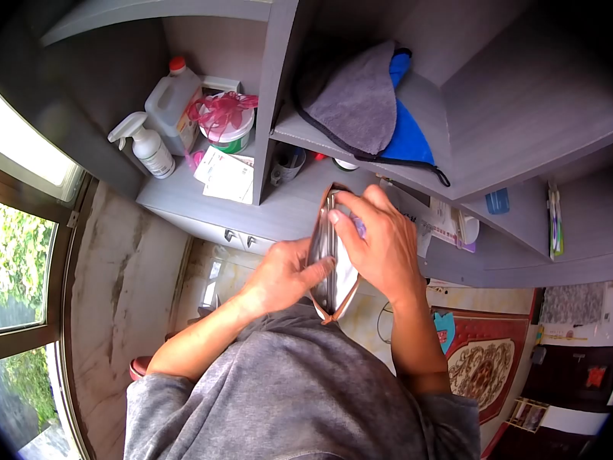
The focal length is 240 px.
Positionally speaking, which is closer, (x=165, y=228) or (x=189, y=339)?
(x=189, y=339)

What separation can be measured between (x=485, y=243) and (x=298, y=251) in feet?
2.55

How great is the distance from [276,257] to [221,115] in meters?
0.31

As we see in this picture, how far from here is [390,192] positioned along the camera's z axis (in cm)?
64.4

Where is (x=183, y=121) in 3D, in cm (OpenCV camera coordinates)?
(-26.6, -23.6, 41.9)

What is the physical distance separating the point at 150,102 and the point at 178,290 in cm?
102.7

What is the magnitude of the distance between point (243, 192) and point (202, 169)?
11.7 centimetres

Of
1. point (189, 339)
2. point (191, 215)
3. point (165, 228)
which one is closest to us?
point (189, 339)

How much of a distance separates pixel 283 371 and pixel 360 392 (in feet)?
0.29

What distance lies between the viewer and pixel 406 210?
23.93 inches

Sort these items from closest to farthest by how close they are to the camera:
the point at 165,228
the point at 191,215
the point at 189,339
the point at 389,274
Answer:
the point at 389,274 → the point at 189,339 → the point at 191,215 → the point at 165,228

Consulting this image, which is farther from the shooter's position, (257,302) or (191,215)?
(191,215)

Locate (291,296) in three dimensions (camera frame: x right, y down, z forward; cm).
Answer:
(-1.7, 7.3, 25.3)

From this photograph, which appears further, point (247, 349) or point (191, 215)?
point (191, 215)

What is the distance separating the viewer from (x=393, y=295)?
23.7 cm

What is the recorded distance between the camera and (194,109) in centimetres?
42.7

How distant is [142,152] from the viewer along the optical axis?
0.38 metres

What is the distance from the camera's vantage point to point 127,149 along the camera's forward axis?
1.195 ft

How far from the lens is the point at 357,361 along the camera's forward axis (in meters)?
0.26

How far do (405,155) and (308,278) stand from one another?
197mm

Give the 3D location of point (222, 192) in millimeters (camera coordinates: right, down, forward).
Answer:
(-202, -91, 537)

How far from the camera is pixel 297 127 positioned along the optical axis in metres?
0.26

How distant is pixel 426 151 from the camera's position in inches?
10.92
